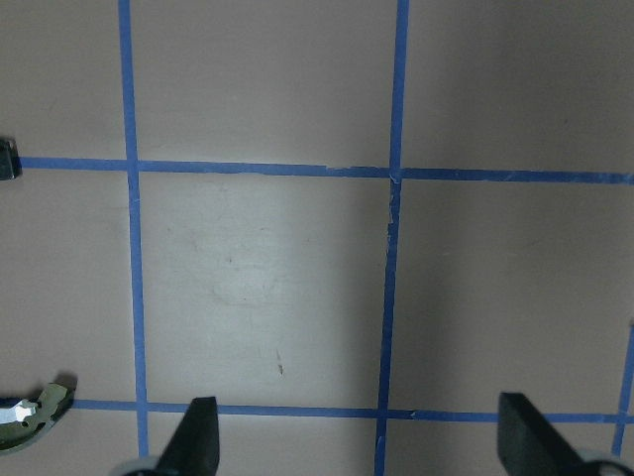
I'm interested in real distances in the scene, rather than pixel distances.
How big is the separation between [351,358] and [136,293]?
8.53 inches

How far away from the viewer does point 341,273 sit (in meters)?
0.436

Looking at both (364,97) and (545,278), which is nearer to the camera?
(364,97)

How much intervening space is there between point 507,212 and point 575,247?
0.240 ft

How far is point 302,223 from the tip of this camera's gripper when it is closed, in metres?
0.278

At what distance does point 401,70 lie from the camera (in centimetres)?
40.3

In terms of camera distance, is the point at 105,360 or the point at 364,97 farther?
the point at 105,360

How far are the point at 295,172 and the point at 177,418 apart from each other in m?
0.274

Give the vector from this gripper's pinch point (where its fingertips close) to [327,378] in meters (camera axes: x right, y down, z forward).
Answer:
(-0.005, 0.079, 0.294)

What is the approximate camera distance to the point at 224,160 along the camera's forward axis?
1.370 feet

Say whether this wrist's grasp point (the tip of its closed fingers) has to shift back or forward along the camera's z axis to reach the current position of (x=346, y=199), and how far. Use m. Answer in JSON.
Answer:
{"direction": "forward", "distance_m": 0.263}

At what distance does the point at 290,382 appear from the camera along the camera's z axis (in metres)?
0.455

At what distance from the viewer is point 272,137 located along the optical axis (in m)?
0.414

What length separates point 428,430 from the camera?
1.520 ft

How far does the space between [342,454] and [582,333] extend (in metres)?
0.266

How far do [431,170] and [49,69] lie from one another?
35.2cm

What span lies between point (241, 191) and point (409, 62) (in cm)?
18.8

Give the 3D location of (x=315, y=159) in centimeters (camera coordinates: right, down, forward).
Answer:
(-0.4, -7.3, 41.7)

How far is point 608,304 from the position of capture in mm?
440

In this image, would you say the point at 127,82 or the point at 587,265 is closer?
the point at 127,82

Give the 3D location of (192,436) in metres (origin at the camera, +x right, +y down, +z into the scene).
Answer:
(-0.033, 0.051, 0.120)

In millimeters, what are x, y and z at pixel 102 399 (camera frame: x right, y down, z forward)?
(-217, 159, 459)

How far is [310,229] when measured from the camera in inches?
16.86

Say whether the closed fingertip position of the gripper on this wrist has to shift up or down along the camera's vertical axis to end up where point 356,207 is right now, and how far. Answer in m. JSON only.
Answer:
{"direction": "up", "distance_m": 0.087}

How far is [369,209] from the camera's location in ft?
1.393
